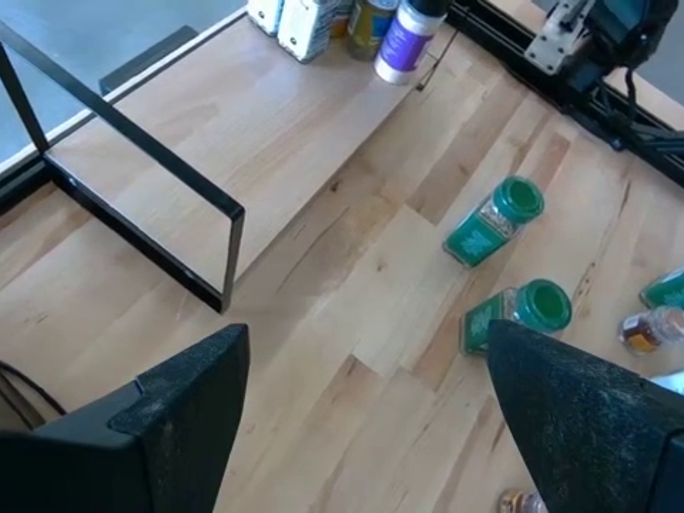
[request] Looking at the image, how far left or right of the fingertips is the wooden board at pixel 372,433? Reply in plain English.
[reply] The lateral shift required before the jaws line up with the wooden board at pixel 372,433 is 1.4 inches right.
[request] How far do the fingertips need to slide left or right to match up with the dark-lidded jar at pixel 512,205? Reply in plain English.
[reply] The lateral move that lines the hand up with the dark-lidded jar at pixel 512,205 is 6.3 inches right.
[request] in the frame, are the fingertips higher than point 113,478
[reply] Yes.
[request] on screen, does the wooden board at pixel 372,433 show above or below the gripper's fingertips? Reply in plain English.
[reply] The wooden board at pixel 372,433 appears below the gripper's fingertips in the picture.
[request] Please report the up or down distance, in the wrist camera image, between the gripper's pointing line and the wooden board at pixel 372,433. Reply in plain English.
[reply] In the wrist camera image, the vertical offset of the wooden board at pixel 372,433 from the gripper's pointing line is 8.8 inches down.
